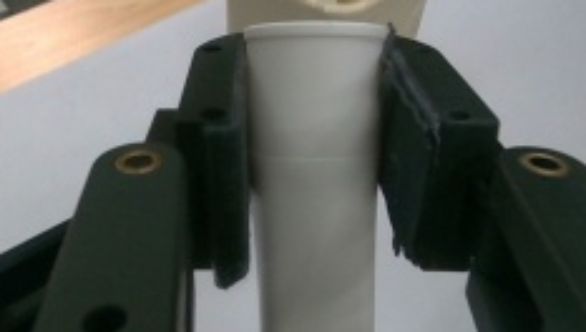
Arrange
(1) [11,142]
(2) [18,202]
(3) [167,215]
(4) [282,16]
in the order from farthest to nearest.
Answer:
(1) [11,142] > (2) [18,202] > (4) [282,16] > (3) [167,215]

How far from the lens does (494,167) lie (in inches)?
3.22

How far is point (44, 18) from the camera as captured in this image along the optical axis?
405 millimetres

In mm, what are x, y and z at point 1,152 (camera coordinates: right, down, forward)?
(-163, -8, 298)

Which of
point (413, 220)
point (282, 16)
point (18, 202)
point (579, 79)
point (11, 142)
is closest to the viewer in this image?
point (413, 220)

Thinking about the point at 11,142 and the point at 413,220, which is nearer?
the point at 413,220

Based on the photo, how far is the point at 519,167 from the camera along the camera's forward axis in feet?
0.259

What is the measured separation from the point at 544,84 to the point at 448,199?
32.0 centimetres

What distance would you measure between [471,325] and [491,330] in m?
0.190

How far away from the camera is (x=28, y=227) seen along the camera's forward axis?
0.270 metres

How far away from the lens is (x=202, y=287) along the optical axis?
0.258 meters

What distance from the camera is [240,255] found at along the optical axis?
0.088 m

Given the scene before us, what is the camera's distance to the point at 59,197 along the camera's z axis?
283 mm

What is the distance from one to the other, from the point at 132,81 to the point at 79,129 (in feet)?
0.157

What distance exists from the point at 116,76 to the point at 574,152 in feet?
0.933

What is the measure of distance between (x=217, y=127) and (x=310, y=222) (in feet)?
0.106

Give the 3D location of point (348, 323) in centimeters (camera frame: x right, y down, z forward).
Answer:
(1.1, 3.1, 10.9)

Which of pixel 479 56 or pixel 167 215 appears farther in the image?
pixel 479 56

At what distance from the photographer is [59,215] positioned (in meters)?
0.276

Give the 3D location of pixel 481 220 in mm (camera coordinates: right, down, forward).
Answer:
(29, 8, 85)

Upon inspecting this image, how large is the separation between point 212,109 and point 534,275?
5.0cm

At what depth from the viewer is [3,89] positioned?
0.355 meters

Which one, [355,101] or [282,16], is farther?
[282,16]
